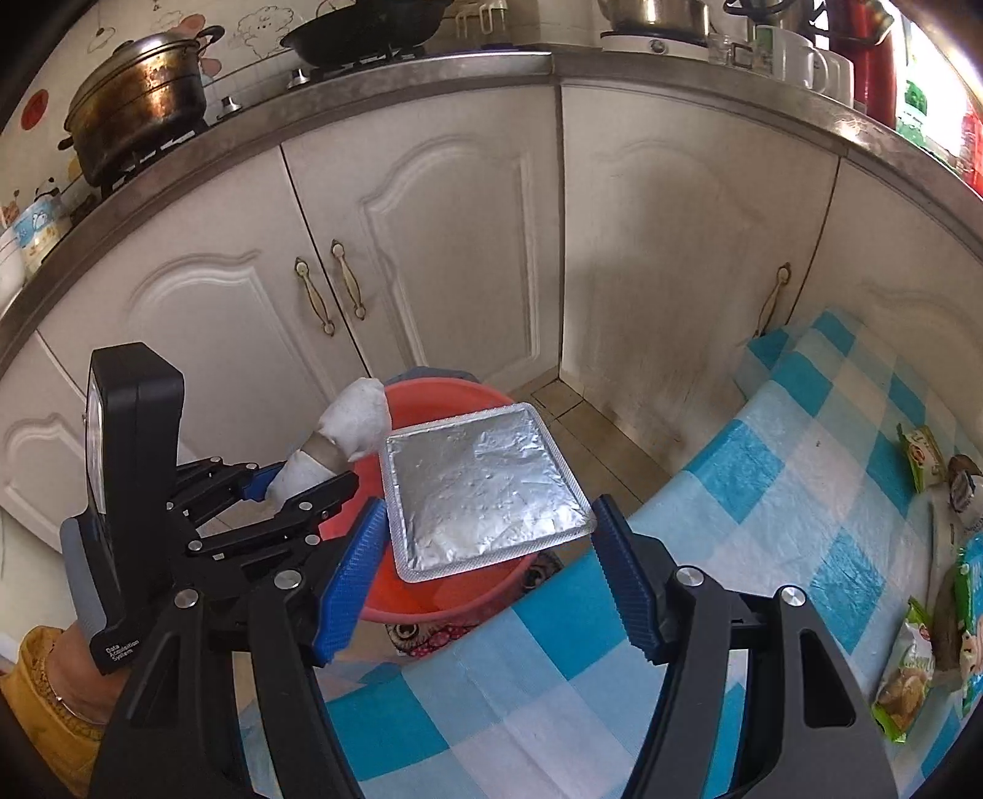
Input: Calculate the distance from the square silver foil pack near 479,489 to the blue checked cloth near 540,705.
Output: About 3.8 inches.
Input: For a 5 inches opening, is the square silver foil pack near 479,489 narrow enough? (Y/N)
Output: Y.
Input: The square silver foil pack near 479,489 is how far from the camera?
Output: About 4.8 inches.
